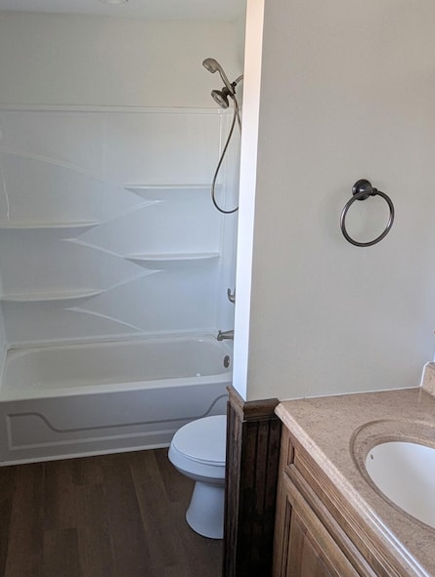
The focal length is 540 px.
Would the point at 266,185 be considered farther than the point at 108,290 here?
No

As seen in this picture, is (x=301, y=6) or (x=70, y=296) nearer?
(x=301, y=6)

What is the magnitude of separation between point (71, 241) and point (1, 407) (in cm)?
119

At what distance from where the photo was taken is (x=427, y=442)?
5.14ft

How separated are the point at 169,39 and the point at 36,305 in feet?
6.20

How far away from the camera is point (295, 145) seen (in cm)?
159

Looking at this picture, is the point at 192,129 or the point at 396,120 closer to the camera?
the point at 396,120

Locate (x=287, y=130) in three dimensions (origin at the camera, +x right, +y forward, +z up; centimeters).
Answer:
(20, 157, 46)

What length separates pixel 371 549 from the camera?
49.5 inches

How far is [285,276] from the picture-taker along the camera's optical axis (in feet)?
5.54

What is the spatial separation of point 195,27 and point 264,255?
228cm

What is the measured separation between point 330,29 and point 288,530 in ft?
4.99

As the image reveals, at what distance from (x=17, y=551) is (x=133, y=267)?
192cm

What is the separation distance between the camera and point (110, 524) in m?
2.47

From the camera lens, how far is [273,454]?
179cm

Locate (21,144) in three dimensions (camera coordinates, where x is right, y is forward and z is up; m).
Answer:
(-1.21, 3.28, 0.89)

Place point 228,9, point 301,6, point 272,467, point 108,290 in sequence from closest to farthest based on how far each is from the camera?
point 301,6, point 272,467, point 228,9, point 108,290

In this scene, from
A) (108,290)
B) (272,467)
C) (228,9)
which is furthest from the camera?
(108,290)

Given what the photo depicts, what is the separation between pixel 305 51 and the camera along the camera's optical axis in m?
1.53

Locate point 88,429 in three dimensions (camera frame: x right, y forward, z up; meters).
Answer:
(-0.74, 3.01, -0.80)

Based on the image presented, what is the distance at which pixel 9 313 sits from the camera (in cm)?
349

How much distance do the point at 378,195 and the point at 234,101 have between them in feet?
6.30

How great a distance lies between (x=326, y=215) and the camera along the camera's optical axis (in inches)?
65.9
